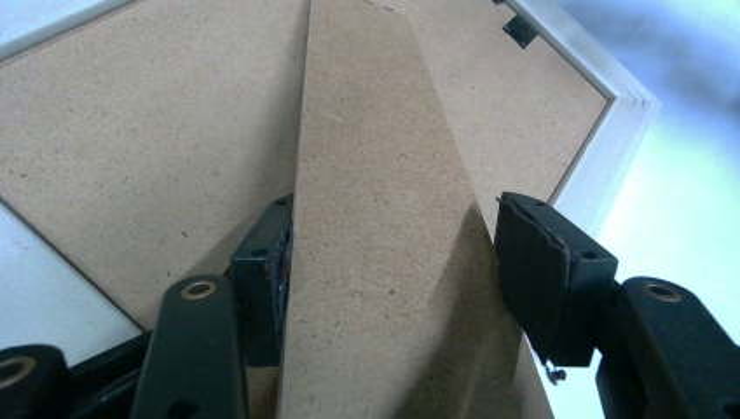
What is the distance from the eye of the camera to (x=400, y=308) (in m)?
0.081

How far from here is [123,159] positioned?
0.137 meters

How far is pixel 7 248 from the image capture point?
4.67 inches

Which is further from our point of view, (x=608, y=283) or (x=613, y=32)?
(x=613, y=32)

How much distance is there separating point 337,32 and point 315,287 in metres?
0.121

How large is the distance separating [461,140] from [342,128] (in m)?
0.083

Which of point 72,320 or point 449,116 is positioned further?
point 449,116

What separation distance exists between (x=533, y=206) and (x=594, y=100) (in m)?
0.165

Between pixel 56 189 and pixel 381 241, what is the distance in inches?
4.63

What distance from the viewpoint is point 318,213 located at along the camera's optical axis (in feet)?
0.298

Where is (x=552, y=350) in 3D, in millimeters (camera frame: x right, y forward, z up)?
(35, 73, -27)

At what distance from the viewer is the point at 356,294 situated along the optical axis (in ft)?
0.263

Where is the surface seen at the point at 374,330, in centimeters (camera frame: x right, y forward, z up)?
(0.1, 7.7, -2.5)

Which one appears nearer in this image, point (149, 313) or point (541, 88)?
point (149, 313)

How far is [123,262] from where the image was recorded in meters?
0.124

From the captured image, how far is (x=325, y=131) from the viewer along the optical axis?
0.109 metres

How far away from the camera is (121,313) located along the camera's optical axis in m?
0.118

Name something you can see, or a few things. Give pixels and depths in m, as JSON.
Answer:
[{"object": "strut", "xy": [384, 217], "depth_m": 0.093}, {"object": "black clip", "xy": [520, 30], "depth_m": 0.221}]
